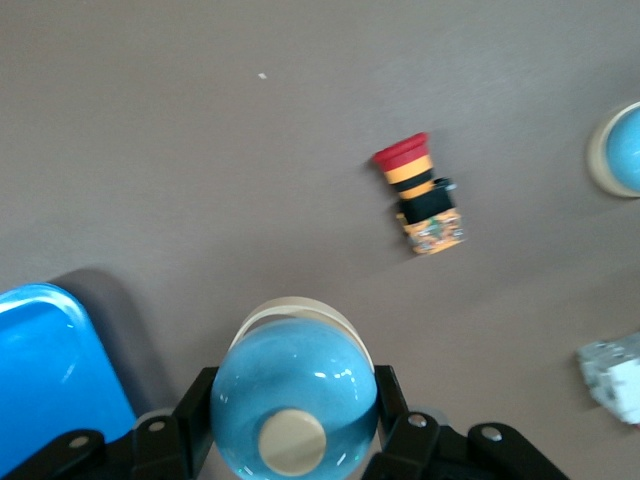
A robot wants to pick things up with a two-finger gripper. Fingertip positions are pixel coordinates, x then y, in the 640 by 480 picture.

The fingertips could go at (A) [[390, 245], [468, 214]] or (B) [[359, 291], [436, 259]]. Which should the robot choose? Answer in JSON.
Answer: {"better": "A", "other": "finger_hits_object"}

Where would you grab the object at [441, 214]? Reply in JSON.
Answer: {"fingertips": [[378, 213], [460, 176]]}

